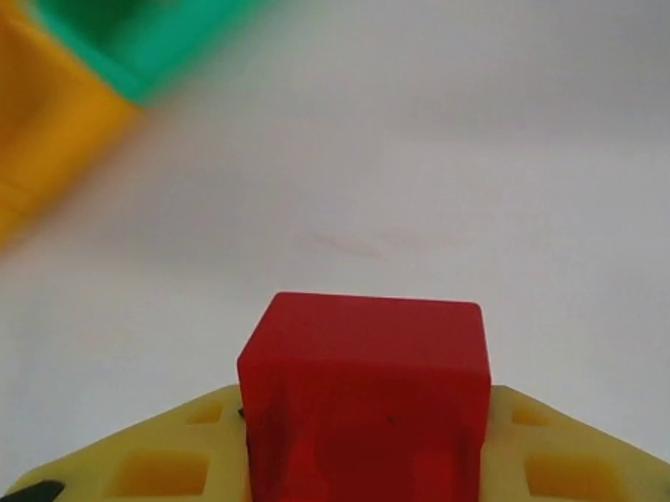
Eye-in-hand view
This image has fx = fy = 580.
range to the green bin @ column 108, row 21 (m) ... 0.313
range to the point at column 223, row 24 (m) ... 0.282
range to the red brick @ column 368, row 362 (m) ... 0.070
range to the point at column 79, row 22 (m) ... 0.295
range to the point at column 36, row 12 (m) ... 0.285
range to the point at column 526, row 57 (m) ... 0.226
